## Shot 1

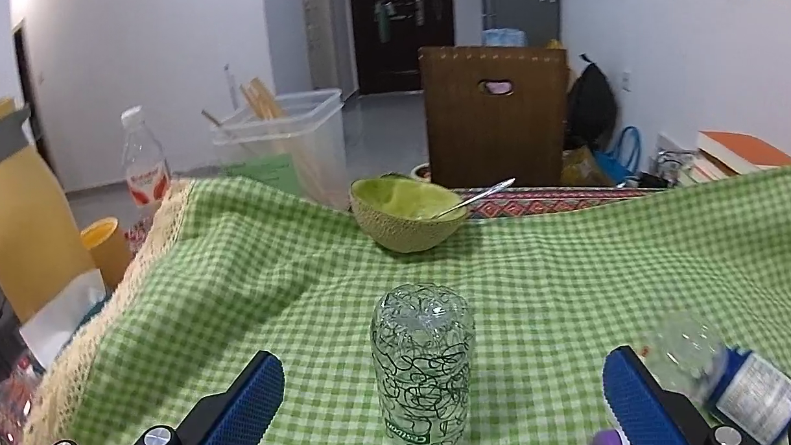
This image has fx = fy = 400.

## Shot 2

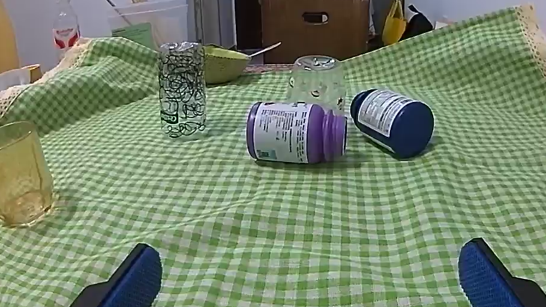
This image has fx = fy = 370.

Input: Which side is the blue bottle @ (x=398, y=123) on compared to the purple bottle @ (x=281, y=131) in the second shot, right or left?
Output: right
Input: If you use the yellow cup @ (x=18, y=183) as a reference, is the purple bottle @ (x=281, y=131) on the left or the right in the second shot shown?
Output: right
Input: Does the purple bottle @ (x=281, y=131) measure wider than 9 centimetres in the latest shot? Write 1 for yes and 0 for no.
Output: 0
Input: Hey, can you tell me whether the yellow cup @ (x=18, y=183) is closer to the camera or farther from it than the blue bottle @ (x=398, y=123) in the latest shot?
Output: closer
